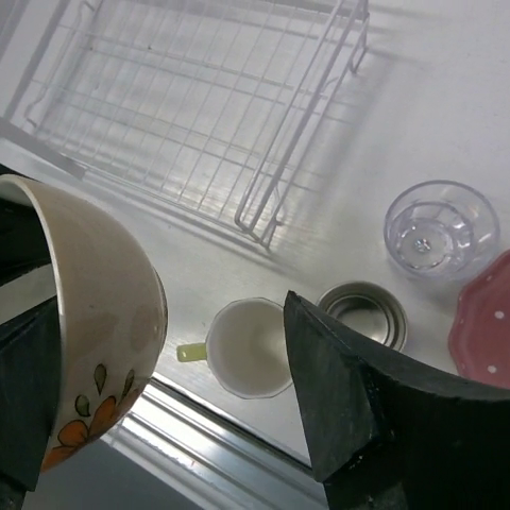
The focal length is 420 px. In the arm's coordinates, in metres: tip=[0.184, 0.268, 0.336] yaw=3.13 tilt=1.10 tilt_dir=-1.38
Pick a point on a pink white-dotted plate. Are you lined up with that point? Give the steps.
Pink white-dotted plate: pixel (488, 329)
Going straight down, the gripper lands at: (301, 323)
Error right in the image ≈ 0.170 m
Error up in the image ≈ -0.007 m
Image right, in the arm's axes = (cos(yaw), sin(yaw)) = (cos(3.13), sin(3.13)) = (-1.000, 0.012)
Image up, in the arm's axes = (-sin(yaw), cos(yaw)) = (-0.012, -1.000)
Move = error right * image right + error up * image up = 0.170 * (-1.000, 0.012) + (-0.007) * (-0.012, -1.000) = (-0.170, 0.009) m
Target = tip + move = (0.184, 0.268) + (-0.170, 0.009) = (0.014, 0.277) m
Distance to move = sqrt((-0.170)^2 + 0.009^2) = 0.170 m
Lined up (within 0.02 m)? 0.170 >= 0.02, so no
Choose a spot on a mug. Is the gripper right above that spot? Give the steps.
Mug: pixel (244, 347)
Going straight down, the gripper lands at: (301, 323)
Error right in the image ≈ -0.042 m
Error up in the image ≈ -0.023 m
Image right, in the arm's axes = (cos(yaw), sin(yaw)) = (cos(3.13), sin(3.13)) = (-1.000, 0.012)
Image up, in the arm's axes = (-sin(yaw), cos(yaw)) = (-0.012, -1.000)
Move = error right * image right + error up * image up = -0.042 * (-1.000, 0.012) + (-0.023) * (-0.012, -1.000) = (0.042, 0.022) m
Target = tip + move = (0.184, 0.268) + (0.042, 0.022) = (0.226, 0.290) m
Distance to move = sqrt(0.042^2 + 0.022^2) = 0.047 m
Lined up (within 0.02 m)? 0.047 >= 0.02, so no
